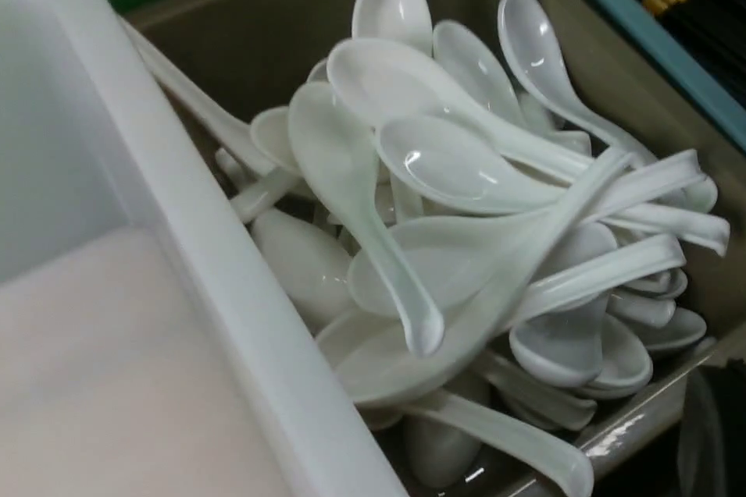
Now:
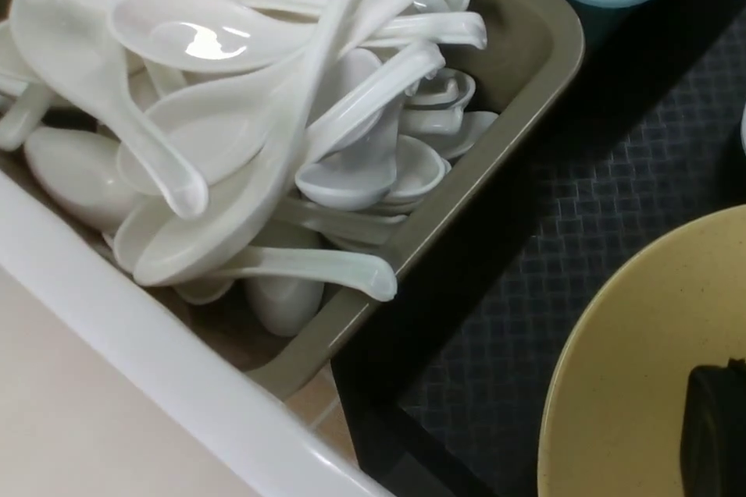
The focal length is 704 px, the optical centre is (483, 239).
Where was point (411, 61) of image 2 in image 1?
[651, 250]
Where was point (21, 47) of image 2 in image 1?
[291, 136]
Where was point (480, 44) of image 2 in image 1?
[722, 251]
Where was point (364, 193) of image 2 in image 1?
[575, 374]
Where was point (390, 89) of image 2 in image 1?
[625, 272]
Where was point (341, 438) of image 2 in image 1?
out of view
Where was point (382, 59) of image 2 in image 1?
[618, 239]
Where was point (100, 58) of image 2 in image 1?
[352, 164]
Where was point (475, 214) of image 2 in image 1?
hidden
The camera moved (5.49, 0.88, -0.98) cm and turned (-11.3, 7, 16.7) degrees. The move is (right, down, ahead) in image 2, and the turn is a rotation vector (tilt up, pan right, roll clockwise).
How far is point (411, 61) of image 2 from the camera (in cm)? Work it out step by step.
In image 1: (651, 250)
Lens distortion: small
With the camera's turn undone = (651, 250) rotated by (11.3, -7, -16.7) degrees = (542, 76)
Disparity in x = 542 - 411 = 131 px
Pixels from centre = 542 - 483 = 59 px
Depth = (focal length * move right - pixels from centre * move ahead) / disparity = (704 * 5.49 - 59 * (-0.98)) / 131 = (3864.96 - (-57.82)) / 131 = 3922.78 / 131 = 29.9 cm
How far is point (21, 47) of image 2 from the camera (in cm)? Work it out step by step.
In image 1: (291, 136)
Lens distortion: small
With the camera's turn undone = (291, 136) rotated by (11.3, -7, -16.7) degrees = (140, 61)
Disparity in x = 140 - 21 = 119 px
Pixels from centre = 140 - 483 = -343 px
Depth = (focal length * move right - pixels from centre * move ahead) / disparity = (704 * 5.49 - (-343) * (-0.98)) / 119 = (3864.96 - 336.14) / 119 = 3528.82 / 119 = 29.7 cm
